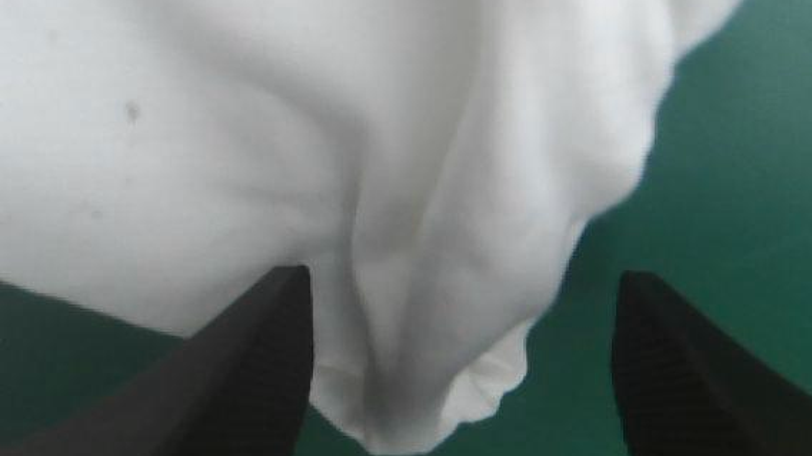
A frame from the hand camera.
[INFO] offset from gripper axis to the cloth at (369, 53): left: 1.5 cm; up: 4.6 cm
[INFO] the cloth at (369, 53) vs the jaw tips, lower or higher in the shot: higher
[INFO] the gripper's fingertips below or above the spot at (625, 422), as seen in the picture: above
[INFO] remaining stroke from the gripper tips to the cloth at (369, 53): 0.6 cm
